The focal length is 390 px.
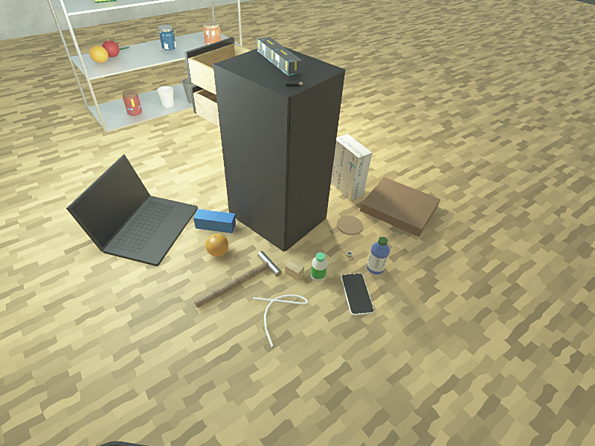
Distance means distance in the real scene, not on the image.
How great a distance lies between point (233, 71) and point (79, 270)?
83.3 cm

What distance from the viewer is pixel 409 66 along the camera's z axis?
2682 millimetres

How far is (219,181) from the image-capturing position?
1.684 meters

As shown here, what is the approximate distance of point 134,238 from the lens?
1407 millimetres

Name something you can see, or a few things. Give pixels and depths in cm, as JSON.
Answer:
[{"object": "block", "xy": [294, 270], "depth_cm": 129.6}, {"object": "bottle", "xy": [319, 267], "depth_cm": 126.6}, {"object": "phone", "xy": [357, 294], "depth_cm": 127.6}, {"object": "box", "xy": [400, 206], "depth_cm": 155.3}]

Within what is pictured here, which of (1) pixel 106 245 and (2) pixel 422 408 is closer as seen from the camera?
(2) pixel 422 408

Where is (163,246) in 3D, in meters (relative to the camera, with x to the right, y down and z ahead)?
(-0.475, 0.083, 1.387)

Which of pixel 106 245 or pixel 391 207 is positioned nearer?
pixel 106 245

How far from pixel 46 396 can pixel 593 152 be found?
2.505 metres

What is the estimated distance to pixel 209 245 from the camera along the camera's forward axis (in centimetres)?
133.2

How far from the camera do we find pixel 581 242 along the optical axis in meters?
1.506

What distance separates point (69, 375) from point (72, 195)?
79.5 centimetres

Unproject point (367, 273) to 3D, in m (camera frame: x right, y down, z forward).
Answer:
(0.241, 0.174, 1.353)

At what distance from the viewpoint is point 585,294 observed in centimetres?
132.5

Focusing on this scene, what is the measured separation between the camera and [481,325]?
1220 millimetres

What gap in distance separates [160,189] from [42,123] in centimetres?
85.7

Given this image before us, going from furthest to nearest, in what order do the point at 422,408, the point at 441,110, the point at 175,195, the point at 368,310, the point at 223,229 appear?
the point at 441,110 > the point at 175,195 > the point at 223,229 > the point at 368,310 > the point at 422,408

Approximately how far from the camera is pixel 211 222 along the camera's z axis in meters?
1.440
